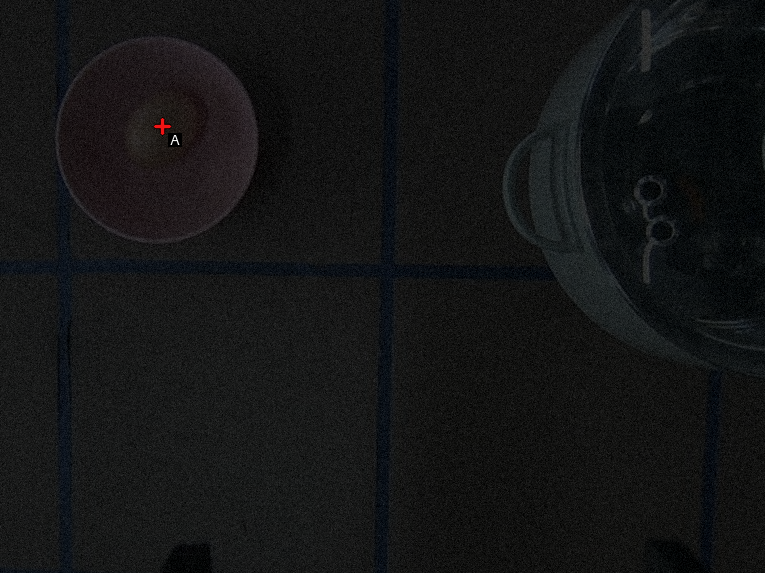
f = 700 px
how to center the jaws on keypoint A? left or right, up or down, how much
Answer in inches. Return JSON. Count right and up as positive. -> {"right_in": -6.2, "up_in": 5.8}
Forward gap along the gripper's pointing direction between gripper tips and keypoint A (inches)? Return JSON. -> {"value_in": 13.8}
